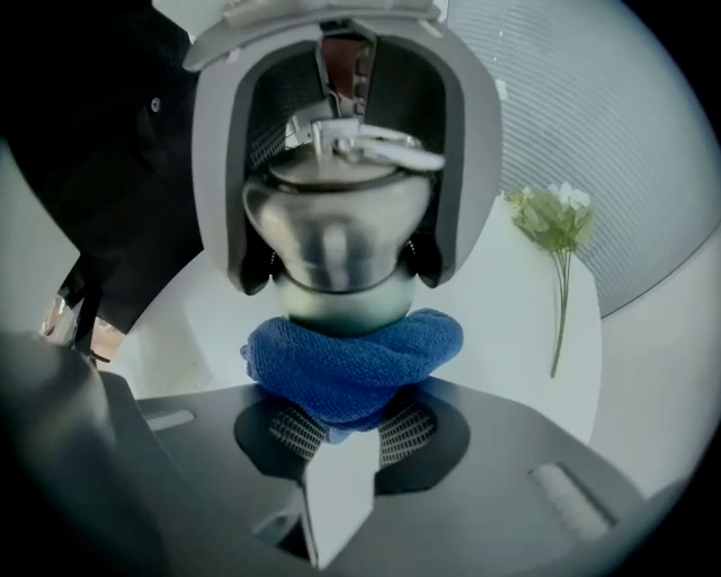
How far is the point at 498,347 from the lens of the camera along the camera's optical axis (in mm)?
138

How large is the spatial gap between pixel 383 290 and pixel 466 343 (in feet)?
0.438

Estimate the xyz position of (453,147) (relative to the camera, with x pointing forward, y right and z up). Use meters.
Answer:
(0.046, 0.033, 0.050)

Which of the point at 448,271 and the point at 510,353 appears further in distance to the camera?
the point at 510,353

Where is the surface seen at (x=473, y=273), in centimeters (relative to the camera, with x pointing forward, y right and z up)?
(18.1, 13.5, 1.6)

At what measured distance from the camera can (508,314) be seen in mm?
155

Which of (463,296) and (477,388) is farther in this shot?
(463,296)

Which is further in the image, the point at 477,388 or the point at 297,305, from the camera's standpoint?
the point at 477,388

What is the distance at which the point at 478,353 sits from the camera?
0.137 meters

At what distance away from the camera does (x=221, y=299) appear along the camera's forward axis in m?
0.162

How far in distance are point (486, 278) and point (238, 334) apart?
0.280 meters

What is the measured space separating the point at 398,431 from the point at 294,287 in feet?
0.245

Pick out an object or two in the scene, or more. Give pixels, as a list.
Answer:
- bunched blue cloth [353,357]

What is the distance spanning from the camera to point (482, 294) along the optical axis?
16.7 cm

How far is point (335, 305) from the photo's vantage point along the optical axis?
0.198ft

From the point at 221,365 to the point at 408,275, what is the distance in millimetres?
186

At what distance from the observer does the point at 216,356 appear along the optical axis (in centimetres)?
13.4

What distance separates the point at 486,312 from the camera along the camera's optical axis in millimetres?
157
